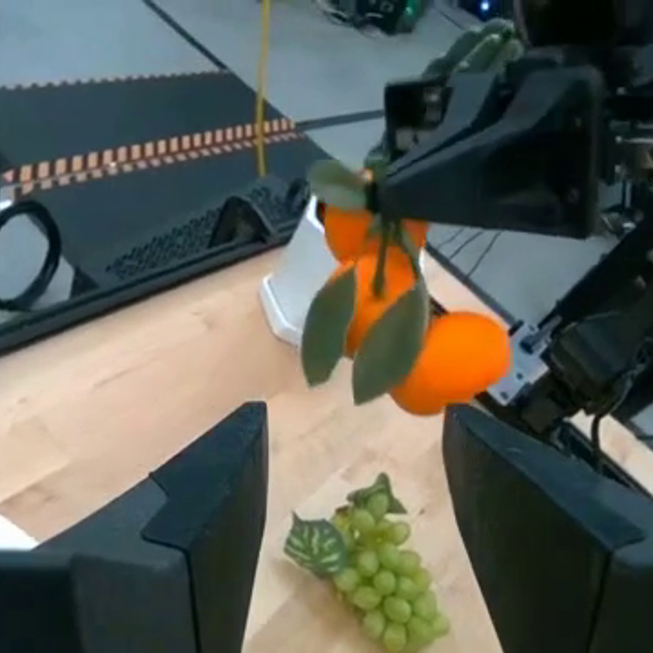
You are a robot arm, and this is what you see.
- Do you know how far the fingertips are from the oranges?
- 0.093 m
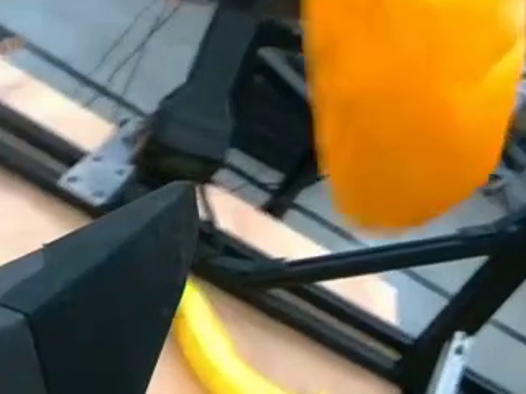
- Do you know how far the fingertips are from the fruit?
- 0.042 m
